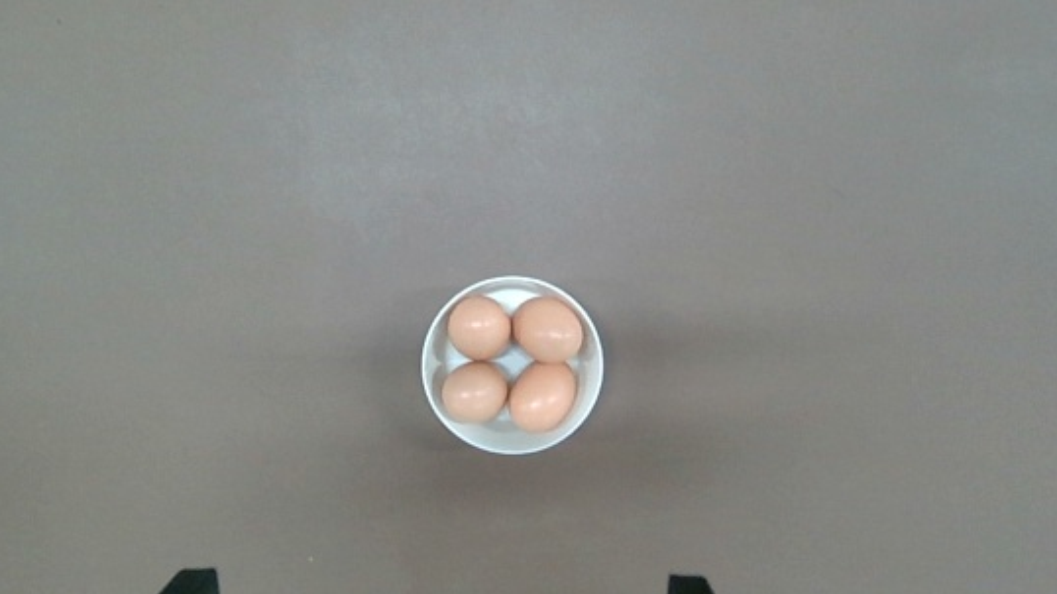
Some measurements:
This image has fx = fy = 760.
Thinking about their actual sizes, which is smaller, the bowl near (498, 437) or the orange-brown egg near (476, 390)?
the orange-brown egg
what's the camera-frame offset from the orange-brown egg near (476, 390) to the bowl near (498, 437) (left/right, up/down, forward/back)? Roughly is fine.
right by 1 centimetre, then down by 3 centimetres, then forward by 1 centimetre
